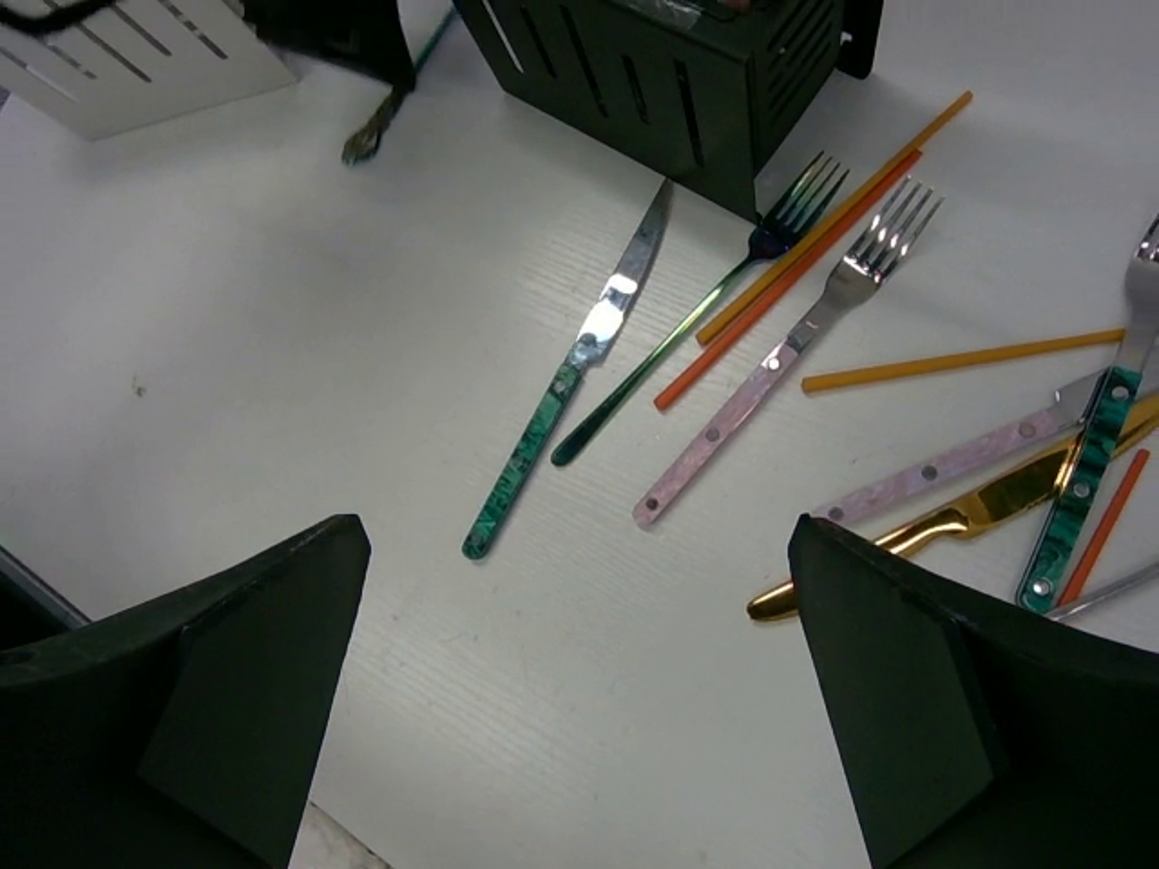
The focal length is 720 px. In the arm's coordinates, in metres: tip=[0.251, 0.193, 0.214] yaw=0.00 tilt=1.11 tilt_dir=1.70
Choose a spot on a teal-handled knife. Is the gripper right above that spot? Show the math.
Teal-handled knife: at (564, 388)
Going straight down, the gripper lands at: (694, 574)
Error right in the picture ≈ -0.063 m
Error up in the picture ≈ 0.098 m
Picture right, in the arm's axes = (cos(yaw), sin(yaw)) = (cos(0.00), sin(0.00)) = (1.000, 0.000)
Picture up, in the arm's axes = (-sin(yaw), cos(yaw)) = (0.000, 1.000)
Move = error right × picture right + error up × picture up = -0.063 × (1.000, 0.000) + 0.098 × (0.000, 1.000) = (-0.063, 0.098) m
New position = tip + move = (0.251, 0.193) + (-0.063, 0.098) = (0.188, 0.291) m
Distance to move = √((-0.063)² + 0.098²) = 0.117 m
Lined up (within 0.02 m)? 0.117 ≥ 0.02, so no
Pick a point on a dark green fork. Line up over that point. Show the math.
Dark green fork: at (667, 346)
Going straight down, the gripper lands at: (694, 574)
Error right in the picture ≈ -0.008 m
Error up in the picture ≈ 0.118 m
Picture right, in the arm's axes = (cos(yaw), sin(yaw)) = (cos(0.00), sin(0.00)) = (1.000, 0.000)
Picture up, in the arm's axes = (-sin(yaw), cos(yaw)) = (0.000, 1.000)
Move = error right × picture right + error up × picture up = -0.008 × (1.000, 0.000) + 0.118 × (0.000, 1.000) = (-0.008, 0.118) m
New position = tip + move = (0.251, 0.193) + (-0.008, 0.118) = (0.243, 0.311) m
Distance to move = √((-0.008)² + 0.118²) = 0.118 m
Lined up before moving (within 0.02 m)? 0.118 ≥ 0.02, so no
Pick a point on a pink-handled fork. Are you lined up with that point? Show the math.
Pink-handled fork: at (788, 353)
Going straight down, the gripper lands at: (694, 574)
Error right in the picture ≈ 0.052 m
Error up in the picture ≈ 0.106 m
Picture right, in the arm's axes = (cos(yaw), sin(yaw)) = (cos(0.00), sin(0.00)) = (1.000, 0.000)
Picture up, in the arm's axes = (-sin(yaw), cos(yaw)) = (0.000, 1.000)
Move = error right × picture right + error up × picture up = 0.052 × (1.000, 0.000) + 0.106 × (0.000, 1.000) = (0.052, 0.106) m
New position = tip + move = (0.251, 0.193) + (0.052, 0.106) = (0.303, 0.299) m
Distance to move = √(0.052² + 0.106²) = 0.118 m
Lined up (within 0.02 m)? 0.118 ≥ 0.02, so no
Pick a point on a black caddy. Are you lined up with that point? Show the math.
Black caddy: at (670, 75)
Going straight down, the gripper lands at: (694, 574)
Error right in the picture ≈ 0.012 m, ignoring height (the point only appears left of the landing spot because of the viewpoint)
Error up in the picture ≈ 0.202 m
Picture right, in the arm's axes = (cos(yaw), sin(yaw)) = (cos(0.00), sin(0.00)) = (1.000, 0.000)
Picture up, in the arm's axes = (-sin(yaw), cos(yaw)) = (0.000, 1.000)
Move = error right × picture right + error up × picture up = 0.012 × (1.000, 0.000) + 0.202 × (0.000, 1.000) = (0.012, 0.202) m
New position = tip + move = (0.251, 0.193) + (0.012, 0.202) = (0.263, 0.395) m
Distance to move = √(0.012² + 0.202²) = 0.202 m
Lined up (within 0.02 m)? 0.202 ≥ 0.02, so no
